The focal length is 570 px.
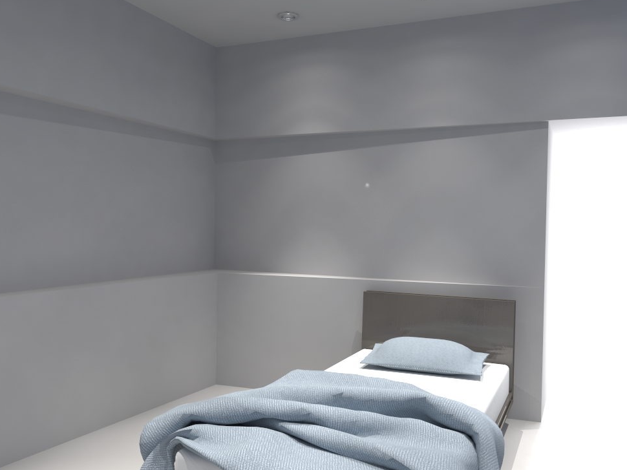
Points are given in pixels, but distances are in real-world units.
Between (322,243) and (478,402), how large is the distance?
1.96 metres

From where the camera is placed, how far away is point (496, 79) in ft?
12.7

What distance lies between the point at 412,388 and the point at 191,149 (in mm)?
2697

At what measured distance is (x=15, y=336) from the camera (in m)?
3.06

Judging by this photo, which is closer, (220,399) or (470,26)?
(220,399)

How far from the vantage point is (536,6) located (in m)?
3.77

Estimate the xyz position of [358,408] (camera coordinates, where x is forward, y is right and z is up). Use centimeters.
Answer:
(249, 20, -75)

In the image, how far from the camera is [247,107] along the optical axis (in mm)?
4643

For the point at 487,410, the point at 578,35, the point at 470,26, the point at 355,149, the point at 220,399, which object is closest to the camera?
the point at 220,399

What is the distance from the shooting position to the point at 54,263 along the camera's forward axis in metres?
3.44

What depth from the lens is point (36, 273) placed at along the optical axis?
333 centimetres

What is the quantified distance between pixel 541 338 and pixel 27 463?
3187 mm

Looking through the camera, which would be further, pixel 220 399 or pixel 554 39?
pixel 554 39

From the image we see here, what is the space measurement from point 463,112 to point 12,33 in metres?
2.79

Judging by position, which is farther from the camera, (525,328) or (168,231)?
(168,231)

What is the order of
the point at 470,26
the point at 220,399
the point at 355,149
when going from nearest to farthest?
the point at 220,399, the point at 470,26, the point at 355,149

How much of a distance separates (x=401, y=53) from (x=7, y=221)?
2.80 meters

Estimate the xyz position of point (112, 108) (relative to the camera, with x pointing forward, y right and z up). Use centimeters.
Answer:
(368, -129, 81)

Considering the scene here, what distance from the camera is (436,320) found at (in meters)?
3.89

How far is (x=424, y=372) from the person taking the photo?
3419 millimetres

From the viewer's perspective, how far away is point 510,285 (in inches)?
153

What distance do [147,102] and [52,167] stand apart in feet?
2.83

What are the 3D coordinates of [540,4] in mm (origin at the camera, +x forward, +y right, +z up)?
(3739, 1472, 1499)
